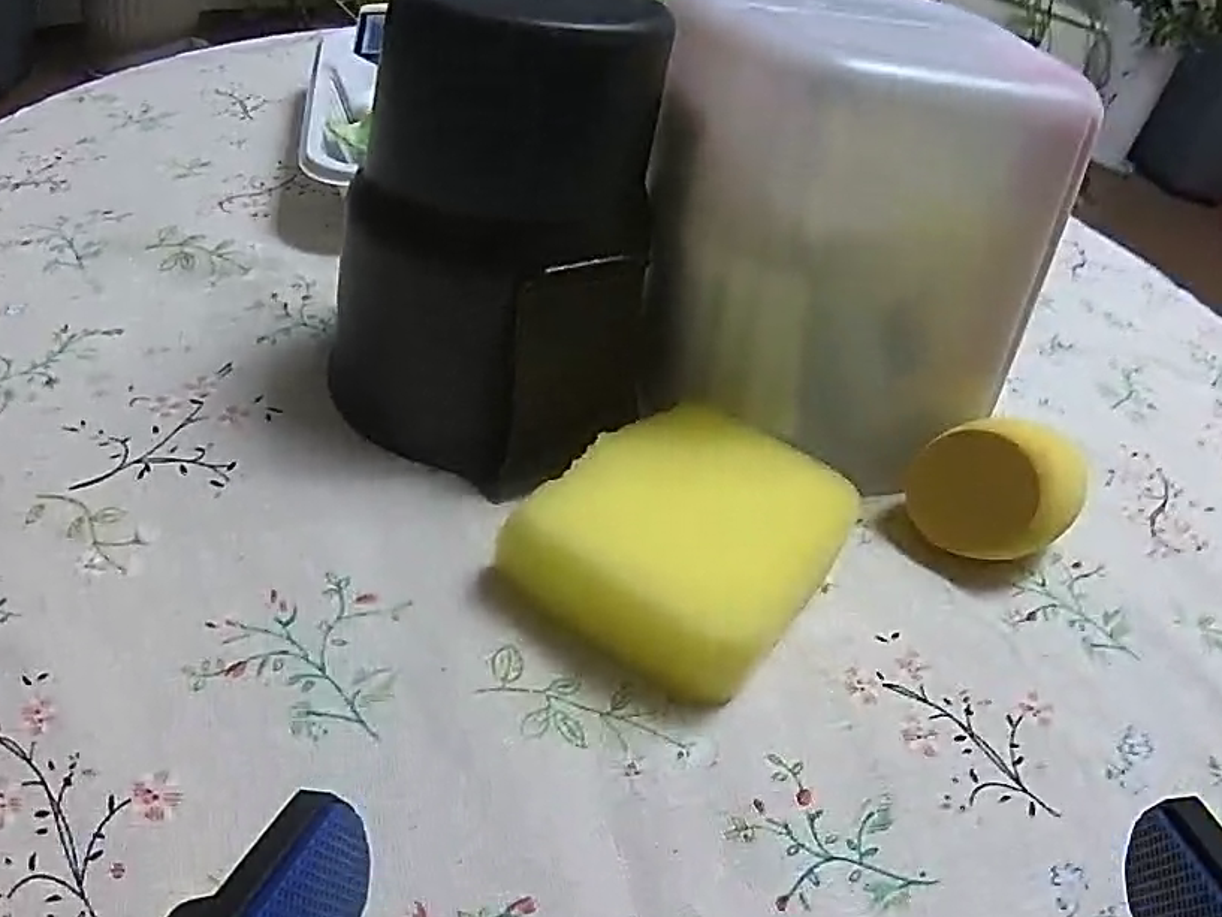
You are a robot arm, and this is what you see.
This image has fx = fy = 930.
### Which has the larger distance to the camera, the yellow egg-shaped sponge @ (998,488) or the white tray? Answer in a sentence.
The farther one is the white tray.

### Ignore everything else; how wide is the yellow rectangular sponge @ (676,567)? A rough figure will do. Answer in a sentence.
I'd say 6 cm.

### I want to know how far the translucent plastic container @ (863,216) is from the camera. A rough figure will do. Answer in a sentence.
I'd say 20 cm.

### So how far away from us is the black container @ (504,223) in this picture? A rough figure will do. Answer in a sentence.
It's 19 cm away.

